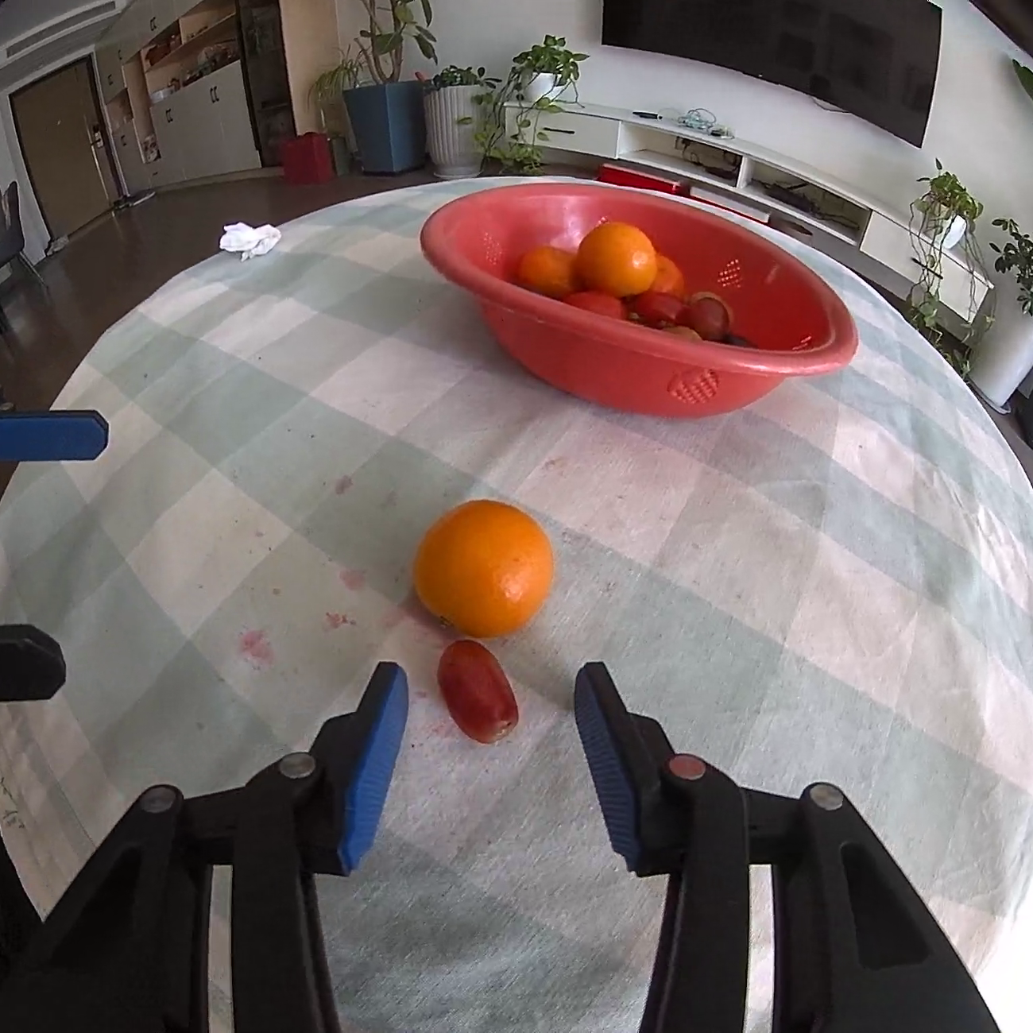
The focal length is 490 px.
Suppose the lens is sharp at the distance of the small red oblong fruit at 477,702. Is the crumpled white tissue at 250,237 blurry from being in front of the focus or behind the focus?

Behind the focus.

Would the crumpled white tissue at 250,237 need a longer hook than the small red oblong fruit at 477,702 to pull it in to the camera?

Yes.

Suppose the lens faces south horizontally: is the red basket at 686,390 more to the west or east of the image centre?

West.

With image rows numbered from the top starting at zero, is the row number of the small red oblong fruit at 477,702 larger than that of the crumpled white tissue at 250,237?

Yes.

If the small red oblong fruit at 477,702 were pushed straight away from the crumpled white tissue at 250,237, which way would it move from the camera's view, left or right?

Right.

